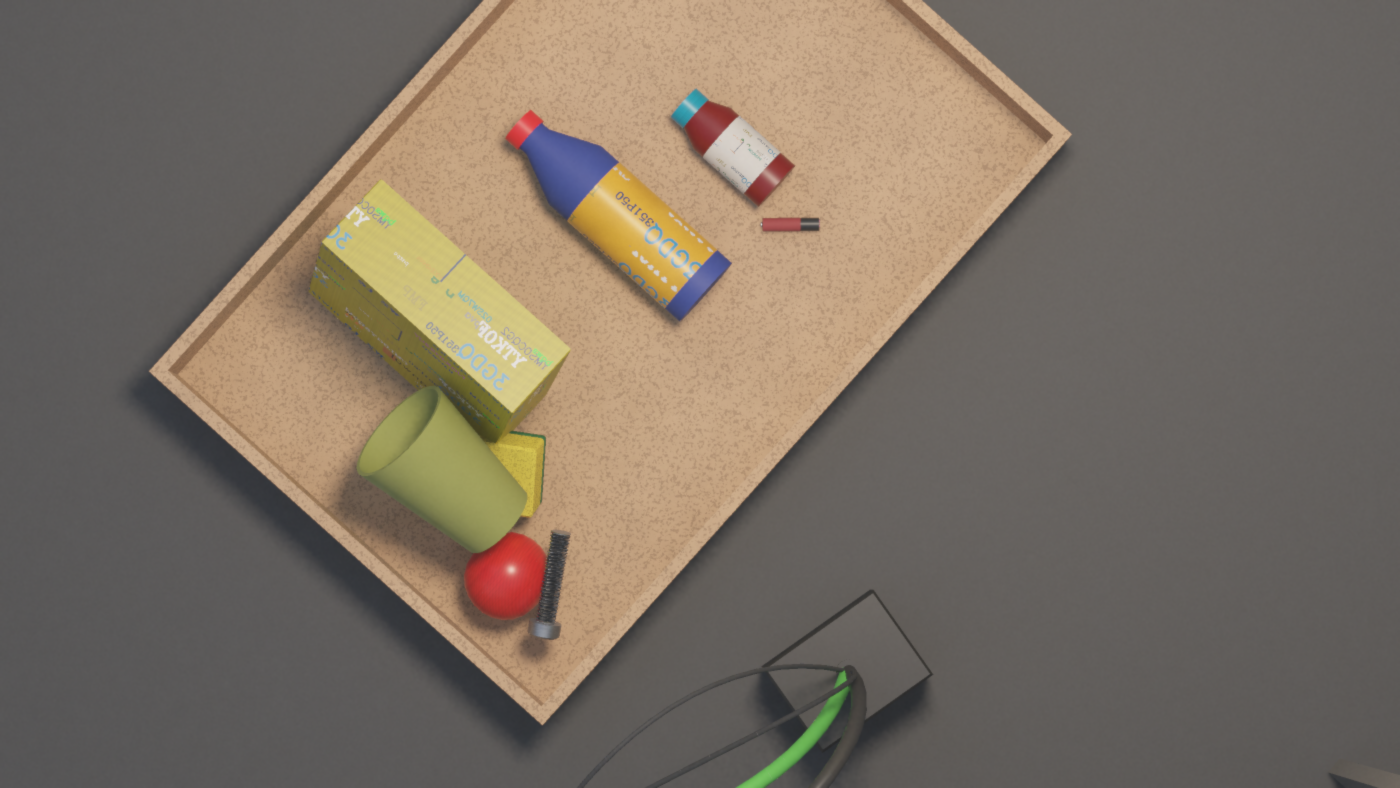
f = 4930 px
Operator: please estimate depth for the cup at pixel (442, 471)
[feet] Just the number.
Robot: 12.0
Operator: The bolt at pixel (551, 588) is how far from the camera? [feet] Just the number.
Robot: 12.3
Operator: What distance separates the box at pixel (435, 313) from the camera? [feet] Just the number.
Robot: 11.9
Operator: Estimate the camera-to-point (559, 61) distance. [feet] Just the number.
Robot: 12.5
